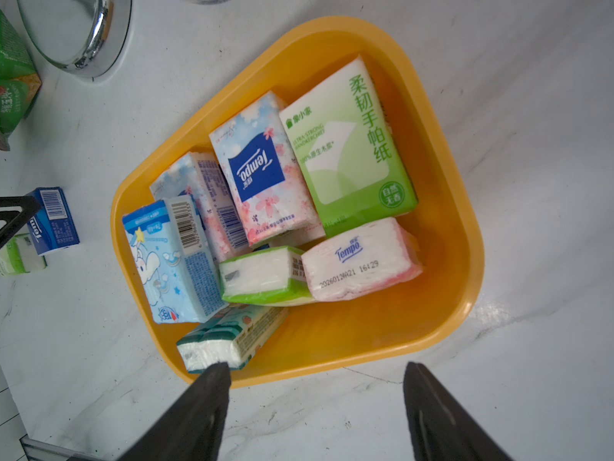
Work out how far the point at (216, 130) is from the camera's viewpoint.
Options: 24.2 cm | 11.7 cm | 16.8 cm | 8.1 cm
16.8 cm
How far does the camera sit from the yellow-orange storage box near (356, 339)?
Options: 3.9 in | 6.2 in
6.2 in
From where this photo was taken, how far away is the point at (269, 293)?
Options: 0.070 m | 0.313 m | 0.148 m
0.148 m
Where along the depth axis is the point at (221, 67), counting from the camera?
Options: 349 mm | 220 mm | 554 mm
220 mm
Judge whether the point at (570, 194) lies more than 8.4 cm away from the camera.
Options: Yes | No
Yes
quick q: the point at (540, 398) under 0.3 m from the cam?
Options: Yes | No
Yes
